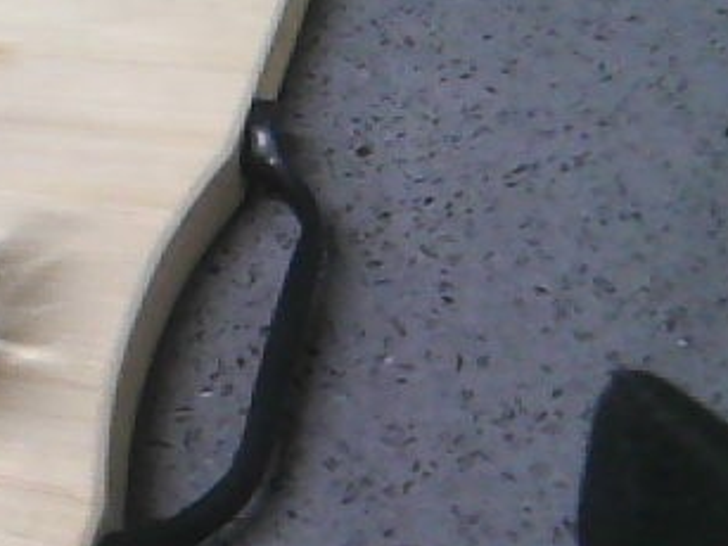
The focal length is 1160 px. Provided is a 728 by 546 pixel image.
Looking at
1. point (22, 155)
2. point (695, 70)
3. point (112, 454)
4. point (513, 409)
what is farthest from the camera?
point (695, 70)

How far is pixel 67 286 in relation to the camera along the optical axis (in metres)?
0.20

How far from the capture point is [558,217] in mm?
231

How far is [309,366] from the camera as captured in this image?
211 millimetres

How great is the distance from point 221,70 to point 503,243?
0.07m

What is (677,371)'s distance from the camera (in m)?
0.21

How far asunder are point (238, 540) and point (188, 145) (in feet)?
0.25

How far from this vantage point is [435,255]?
0.743ft

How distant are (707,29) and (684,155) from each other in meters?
0.04

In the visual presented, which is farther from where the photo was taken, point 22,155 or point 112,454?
point 22,155

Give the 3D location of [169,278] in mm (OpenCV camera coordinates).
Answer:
(-36, 1, 213)

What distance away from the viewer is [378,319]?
0.22 metres

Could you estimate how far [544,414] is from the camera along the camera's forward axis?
204 mm

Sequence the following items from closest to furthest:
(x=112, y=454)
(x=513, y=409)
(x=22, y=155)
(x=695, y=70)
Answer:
(x=112, y=454)
(x=513, y=409)
(x=22, y=155)
(x=695, y=70)

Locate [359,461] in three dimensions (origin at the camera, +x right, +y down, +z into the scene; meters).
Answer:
(-0.001, 0.031, 0.199)

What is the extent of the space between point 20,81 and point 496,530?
13.2cm

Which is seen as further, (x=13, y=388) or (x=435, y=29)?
(x=435, y=29)

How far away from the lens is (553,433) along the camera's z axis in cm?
20.2

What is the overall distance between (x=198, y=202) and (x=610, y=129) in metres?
0.09

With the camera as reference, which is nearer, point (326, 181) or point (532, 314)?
point (532, 314)

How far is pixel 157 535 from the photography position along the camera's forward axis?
7.05 inches

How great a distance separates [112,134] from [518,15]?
10.1cm

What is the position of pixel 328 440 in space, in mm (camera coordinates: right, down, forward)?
(-6, 28, 202)
